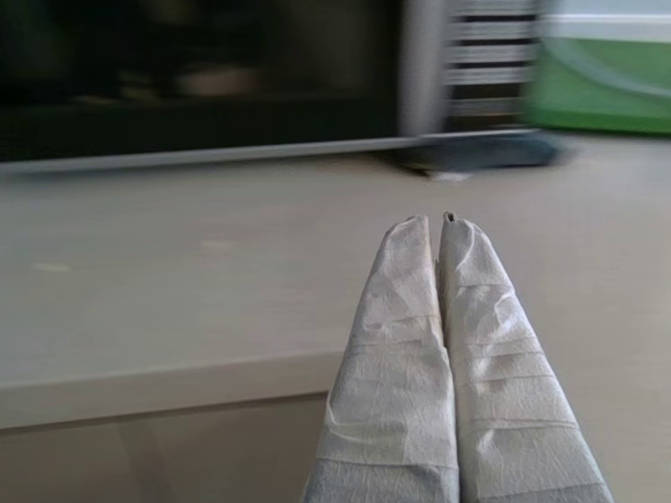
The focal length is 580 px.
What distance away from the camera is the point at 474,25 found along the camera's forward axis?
47.7 cm

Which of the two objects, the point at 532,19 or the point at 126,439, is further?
the point at 532,19

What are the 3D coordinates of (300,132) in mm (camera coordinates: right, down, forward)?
(-30, -104, 516)

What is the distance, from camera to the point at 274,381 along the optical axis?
1.203ft

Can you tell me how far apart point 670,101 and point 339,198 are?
41.7 cm

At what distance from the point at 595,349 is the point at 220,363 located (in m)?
0.242

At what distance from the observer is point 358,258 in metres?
0.436

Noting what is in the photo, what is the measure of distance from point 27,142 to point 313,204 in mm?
231

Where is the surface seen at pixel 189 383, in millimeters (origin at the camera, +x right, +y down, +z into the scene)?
(-88, 80, 358)

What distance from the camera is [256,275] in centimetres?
42.2

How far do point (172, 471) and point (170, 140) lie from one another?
0.864 feet

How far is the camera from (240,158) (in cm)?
52.1

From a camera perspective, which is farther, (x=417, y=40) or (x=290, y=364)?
(x=417, y=40)

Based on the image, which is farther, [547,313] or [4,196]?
[4,196]

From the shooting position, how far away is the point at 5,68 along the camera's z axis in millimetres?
447

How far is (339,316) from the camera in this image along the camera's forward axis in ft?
1.273

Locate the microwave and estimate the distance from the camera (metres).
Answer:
(158, 42), 0.455 metres

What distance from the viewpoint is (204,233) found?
462 mm
